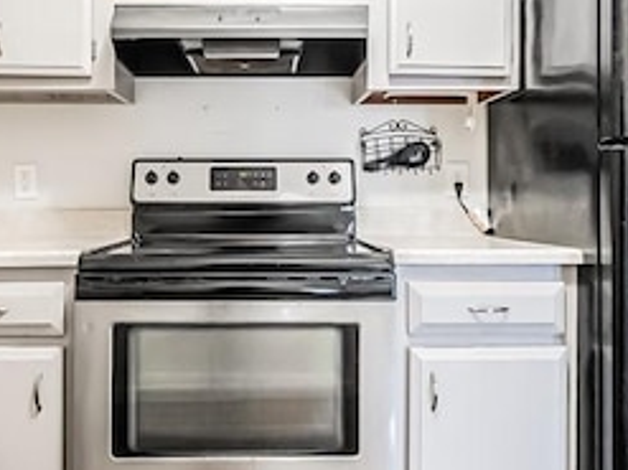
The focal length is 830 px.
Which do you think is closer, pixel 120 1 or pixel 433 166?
pixel 120 1

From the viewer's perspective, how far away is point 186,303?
6.40ft

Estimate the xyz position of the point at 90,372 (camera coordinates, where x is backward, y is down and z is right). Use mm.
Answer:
(-1934, 321, -530)

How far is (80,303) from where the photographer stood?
1934 millimetres

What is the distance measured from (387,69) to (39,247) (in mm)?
1080

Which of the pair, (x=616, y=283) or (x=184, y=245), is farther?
(x=184, y=245)

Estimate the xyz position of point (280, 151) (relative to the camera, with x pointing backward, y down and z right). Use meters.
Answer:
(-2.67, -0.28, -0.11)

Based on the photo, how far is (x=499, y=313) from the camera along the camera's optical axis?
80.9 inches

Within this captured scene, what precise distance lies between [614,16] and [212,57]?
1083 millimetres

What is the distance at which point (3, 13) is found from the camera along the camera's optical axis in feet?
7.42

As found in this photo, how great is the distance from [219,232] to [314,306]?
70 centimetres

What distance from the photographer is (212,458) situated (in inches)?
77.1

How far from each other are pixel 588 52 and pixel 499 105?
27.3 inches

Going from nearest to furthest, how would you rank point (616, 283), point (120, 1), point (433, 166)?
point (616, 283) → point (120, 1) → point (433, 166)

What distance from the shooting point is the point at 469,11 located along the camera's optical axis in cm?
237

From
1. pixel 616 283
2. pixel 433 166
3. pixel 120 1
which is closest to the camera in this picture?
pixel 616 283

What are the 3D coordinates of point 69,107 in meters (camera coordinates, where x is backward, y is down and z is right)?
(-2.63, -0.42, -0.80)

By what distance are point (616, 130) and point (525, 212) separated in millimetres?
597

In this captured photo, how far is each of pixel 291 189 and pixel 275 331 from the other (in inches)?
28.3

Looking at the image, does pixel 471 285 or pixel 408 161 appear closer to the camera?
pixel 471 285

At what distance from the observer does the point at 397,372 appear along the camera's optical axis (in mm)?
2040

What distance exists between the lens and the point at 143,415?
1.96 metres

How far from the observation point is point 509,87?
242 centimetres
